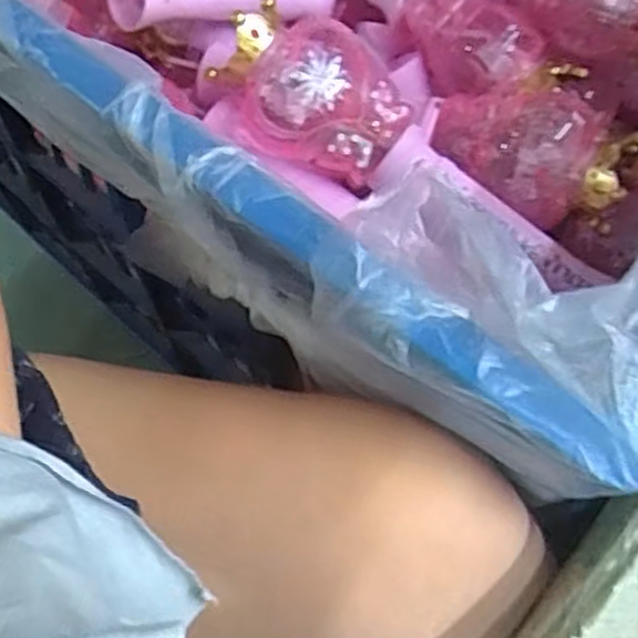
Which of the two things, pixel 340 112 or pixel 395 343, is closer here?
pixel 395 343

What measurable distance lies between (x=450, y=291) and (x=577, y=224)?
26.8 cm

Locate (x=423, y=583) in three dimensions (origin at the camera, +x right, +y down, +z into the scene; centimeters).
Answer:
(4.1, 10.4, 31.6)

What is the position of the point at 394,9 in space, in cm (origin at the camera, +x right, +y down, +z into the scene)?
(5.6, -23.1, 59.9)

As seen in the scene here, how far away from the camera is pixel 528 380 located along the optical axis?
0.298 meters

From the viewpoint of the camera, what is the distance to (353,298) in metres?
0.309

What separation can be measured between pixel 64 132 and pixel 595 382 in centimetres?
26.9

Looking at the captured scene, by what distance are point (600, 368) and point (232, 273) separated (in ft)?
0.553

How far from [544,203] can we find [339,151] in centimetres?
14.1

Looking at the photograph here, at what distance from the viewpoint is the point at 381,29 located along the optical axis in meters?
0.630

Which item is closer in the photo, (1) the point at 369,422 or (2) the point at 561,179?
(1) the point at 369,422

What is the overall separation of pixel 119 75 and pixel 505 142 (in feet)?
0.897

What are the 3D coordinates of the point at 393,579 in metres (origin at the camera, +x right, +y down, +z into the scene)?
(0.029, 0.102, 0.315)

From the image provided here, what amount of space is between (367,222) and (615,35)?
1.201ft

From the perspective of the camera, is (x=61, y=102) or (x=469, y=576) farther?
(x=61, y=102)

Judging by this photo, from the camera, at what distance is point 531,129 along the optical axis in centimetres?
52.2

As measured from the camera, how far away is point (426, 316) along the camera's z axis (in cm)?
30.6

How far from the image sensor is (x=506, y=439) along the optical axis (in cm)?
31.1

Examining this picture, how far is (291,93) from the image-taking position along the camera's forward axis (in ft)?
1.663

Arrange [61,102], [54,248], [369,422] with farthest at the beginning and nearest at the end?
[54,248]
[61,102]
[369,422]

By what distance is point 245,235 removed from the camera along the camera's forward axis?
344 millimetres

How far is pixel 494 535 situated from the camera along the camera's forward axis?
0.324 m

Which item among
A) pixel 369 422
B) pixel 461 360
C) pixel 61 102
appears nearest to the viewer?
pixel 461 360
